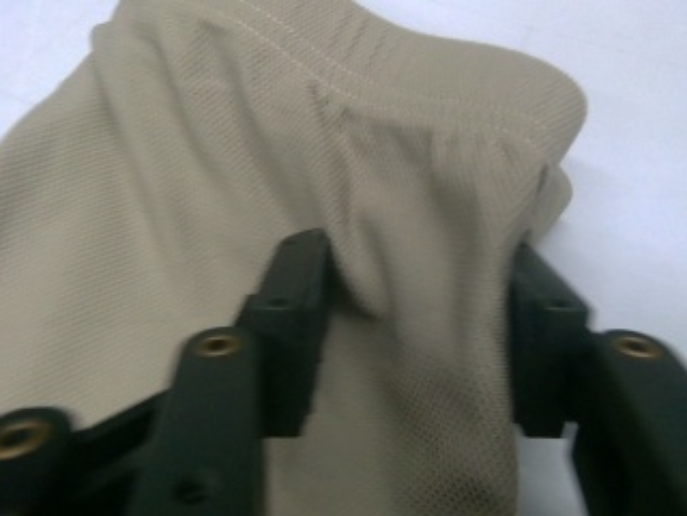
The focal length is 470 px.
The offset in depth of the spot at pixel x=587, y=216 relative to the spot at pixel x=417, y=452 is 0.046m.
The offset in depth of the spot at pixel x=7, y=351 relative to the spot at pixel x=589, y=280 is -0.020m.
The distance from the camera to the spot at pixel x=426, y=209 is 0.091m.
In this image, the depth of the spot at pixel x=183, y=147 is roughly 0.107m.
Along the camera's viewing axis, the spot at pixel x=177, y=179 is 0.104m out.
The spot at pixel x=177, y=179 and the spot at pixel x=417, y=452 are 0.075m apart.
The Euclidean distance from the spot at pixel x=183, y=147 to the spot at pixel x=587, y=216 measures 0.104m.
